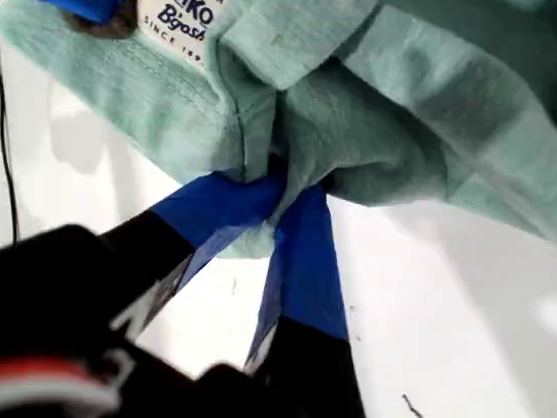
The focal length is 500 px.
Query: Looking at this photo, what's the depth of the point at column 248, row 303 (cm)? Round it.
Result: 25
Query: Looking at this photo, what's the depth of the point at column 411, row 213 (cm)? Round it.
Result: 19
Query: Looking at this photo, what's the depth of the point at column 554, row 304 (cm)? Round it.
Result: 16
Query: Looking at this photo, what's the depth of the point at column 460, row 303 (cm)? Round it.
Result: 18
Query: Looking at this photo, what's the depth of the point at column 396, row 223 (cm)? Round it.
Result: 19
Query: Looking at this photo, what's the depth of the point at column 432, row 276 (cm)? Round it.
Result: 19
